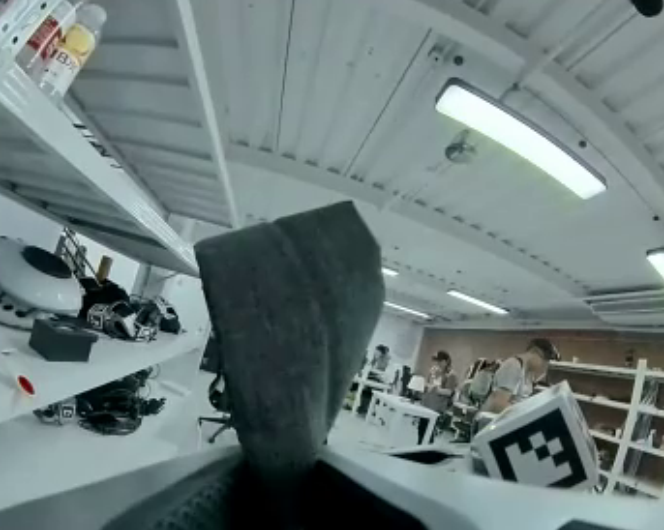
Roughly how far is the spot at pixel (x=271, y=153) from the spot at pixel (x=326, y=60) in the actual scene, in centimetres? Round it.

134

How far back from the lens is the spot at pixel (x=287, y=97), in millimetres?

2146

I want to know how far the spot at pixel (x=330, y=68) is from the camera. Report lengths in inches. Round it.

72

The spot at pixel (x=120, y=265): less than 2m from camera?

No

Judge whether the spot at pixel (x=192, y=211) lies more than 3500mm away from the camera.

No

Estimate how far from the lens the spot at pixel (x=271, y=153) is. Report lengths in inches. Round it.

116

